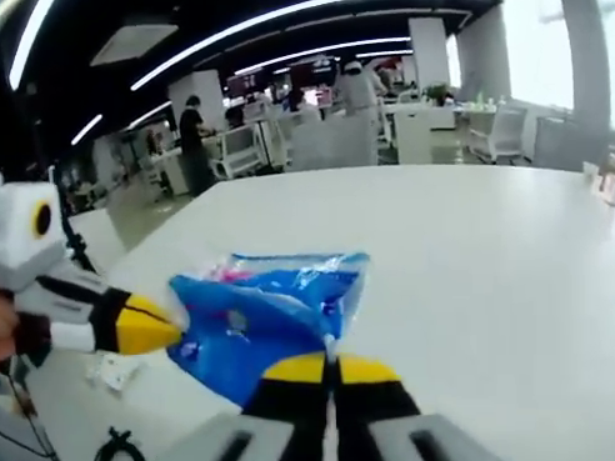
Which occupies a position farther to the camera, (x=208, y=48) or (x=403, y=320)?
(x=208, y=48)

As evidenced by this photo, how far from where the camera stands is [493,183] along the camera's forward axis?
0.650 m

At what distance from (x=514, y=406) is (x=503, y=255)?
0.974 ft

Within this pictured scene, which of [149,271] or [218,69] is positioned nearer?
[149,271]

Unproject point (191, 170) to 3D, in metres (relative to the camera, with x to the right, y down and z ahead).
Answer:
(-1.663, -0.861, 3.442)

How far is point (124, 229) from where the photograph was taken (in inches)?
137.23

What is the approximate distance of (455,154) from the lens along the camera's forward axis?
318.7 cm

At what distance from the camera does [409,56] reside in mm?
4374

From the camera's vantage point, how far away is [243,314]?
0.485 ft

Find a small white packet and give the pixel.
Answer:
[110, 374]

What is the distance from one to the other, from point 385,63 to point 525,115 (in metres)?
3.748

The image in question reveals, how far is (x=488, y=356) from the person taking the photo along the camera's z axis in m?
0.245

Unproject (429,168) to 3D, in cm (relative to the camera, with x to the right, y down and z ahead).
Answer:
(42.5, -22.4, 83.5)

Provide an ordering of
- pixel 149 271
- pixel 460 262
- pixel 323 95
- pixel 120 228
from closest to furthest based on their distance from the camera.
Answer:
pixel 460 262, pixel 149 271, pixel 323 95, pixel 120 228

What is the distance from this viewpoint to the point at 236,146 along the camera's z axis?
278.6cm

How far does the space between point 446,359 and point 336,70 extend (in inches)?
130.62

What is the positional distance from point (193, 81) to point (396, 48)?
445.6cm

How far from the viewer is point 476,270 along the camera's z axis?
0.381 meters
